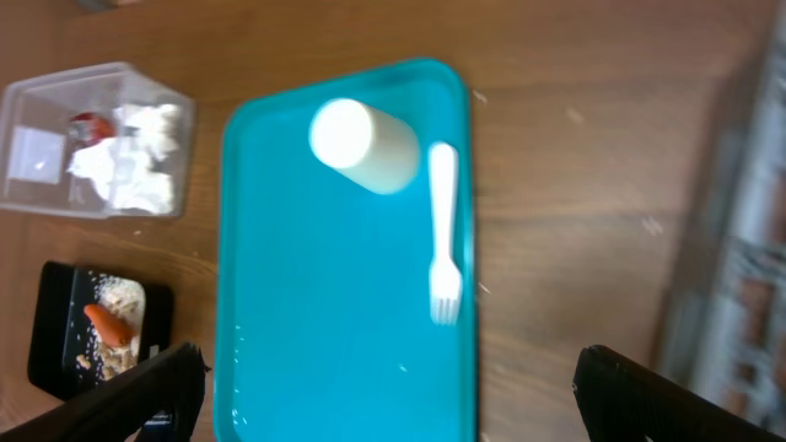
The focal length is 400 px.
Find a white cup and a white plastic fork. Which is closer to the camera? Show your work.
White cup: at (364, 141), depth ≈ 31.2 cm
White plastic fork: at (443, 157), depth ≈ 35.6 cm
Comparison: 31.2 < 35.6
Closer: white cup
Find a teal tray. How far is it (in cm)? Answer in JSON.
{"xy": [342, 368], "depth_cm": 39.7}
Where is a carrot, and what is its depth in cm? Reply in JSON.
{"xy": [113, 329], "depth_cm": 52.1}
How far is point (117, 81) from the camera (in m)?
0.488
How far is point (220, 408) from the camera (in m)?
0.456
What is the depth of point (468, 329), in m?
0.340
